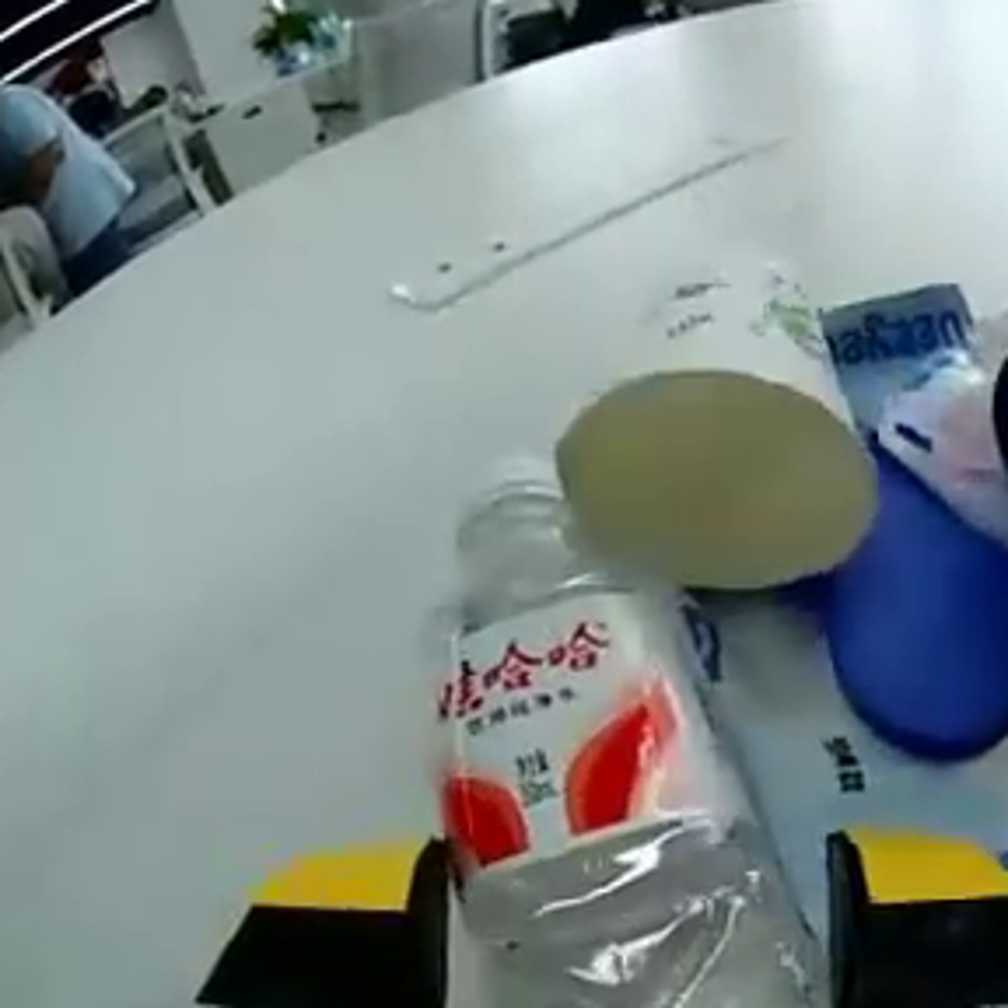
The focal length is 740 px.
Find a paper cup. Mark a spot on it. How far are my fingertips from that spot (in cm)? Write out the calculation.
Where the fingertips would meet: at (599, 815), depth ~ 12.4 cm
Paper cup: at (719, 470), depth ~ 15.6 cm
Ahead = object depth - fingertip depth = 15.6 - 12.4 = 3.2 cm
Right of the fingertips ~ 2.5 cm
Down from the fingertips ~ -6.3 cm
Distance = sqrt(ahead**2 + right**2 + down**2) = sqrt(3.2**2 + 2.5**2 + (-6.3)**2) = 7.5 cm
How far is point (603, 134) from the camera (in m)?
0.537
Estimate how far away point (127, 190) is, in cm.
186.8
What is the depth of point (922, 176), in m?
0.379
